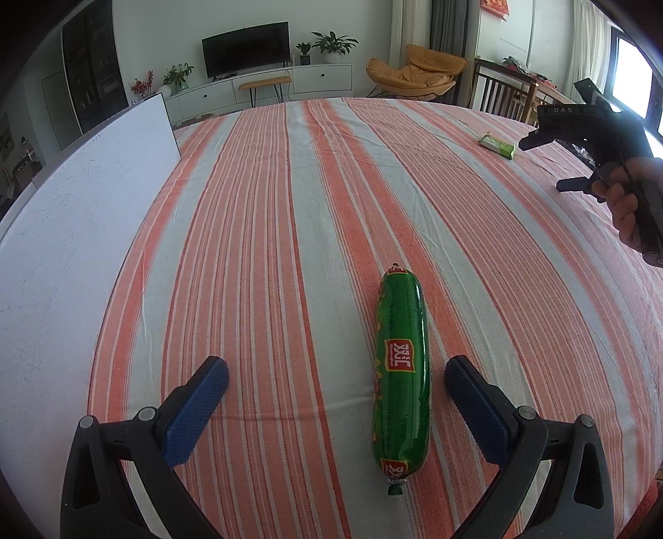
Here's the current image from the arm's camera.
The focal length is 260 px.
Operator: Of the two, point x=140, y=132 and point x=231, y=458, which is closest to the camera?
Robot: point x=231, y=458
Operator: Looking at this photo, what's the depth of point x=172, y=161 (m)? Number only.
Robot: 0.232
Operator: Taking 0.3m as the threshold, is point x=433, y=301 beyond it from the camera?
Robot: No
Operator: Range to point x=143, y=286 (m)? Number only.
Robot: 0.139
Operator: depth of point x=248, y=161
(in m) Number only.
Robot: 0.231
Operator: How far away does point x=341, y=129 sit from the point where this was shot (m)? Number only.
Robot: 0.276
